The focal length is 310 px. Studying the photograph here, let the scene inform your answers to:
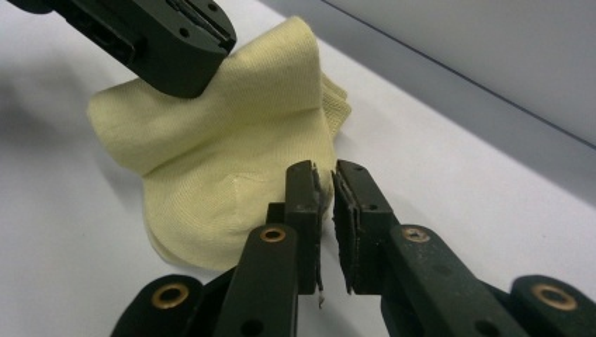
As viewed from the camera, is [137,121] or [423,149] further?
[423,149]

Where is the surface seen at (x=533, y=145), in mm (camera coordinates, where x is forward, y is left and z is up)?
(137, -107, 10)

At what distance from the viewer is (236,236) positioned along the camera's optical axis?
97 mm

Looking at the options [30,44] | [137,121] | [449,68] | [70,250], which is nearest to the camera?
[137,121]

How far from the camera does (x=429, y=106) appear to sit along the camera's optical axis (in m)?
0.153

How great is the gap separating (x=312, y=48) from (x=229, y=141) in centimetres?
4.0

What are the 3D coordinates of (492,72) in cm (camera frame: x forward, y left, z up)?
(14.4, -9.3, 4.6)

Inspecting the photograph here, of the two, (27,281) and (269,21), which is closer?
(27,281)

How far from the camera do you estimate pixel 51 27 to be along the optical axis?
8.01 inches

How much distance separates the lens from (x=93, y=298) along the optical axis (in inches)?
4.54

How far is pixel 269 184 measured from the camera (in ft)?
0.346

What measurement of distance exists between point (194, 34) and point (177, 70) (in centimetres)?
1.1

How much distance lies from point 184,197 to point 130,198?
0.048 metres

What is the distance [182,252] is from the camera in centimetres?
10.4

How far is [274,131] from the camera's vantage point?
10.6 centimetres

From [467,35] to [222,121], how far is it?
0.120m

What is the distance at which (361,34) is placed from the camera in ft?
0.607

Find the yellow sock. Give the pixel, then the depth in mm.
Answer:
[232, 160], 107 mm
